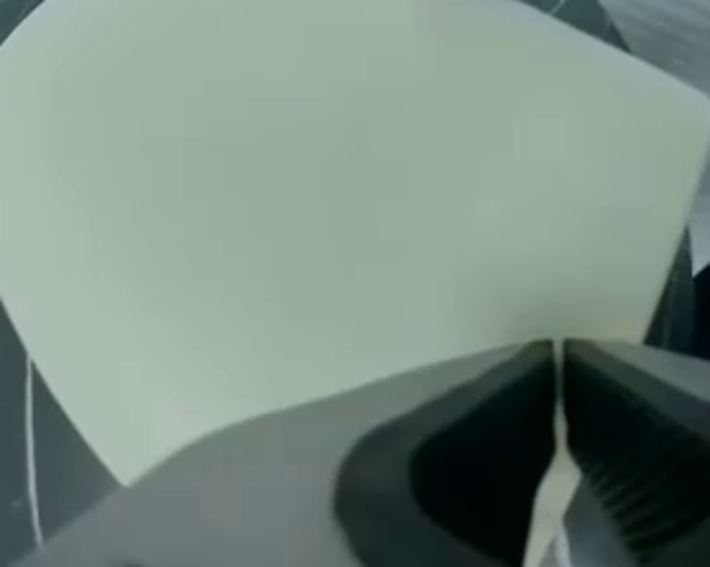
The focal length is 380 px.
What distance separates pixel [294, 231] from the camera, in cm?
15.5
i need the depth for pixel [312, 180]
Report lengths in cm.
15.3
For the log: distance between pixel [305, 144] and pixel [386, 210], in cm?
4.3
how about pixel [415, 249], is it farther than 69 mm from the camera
yes
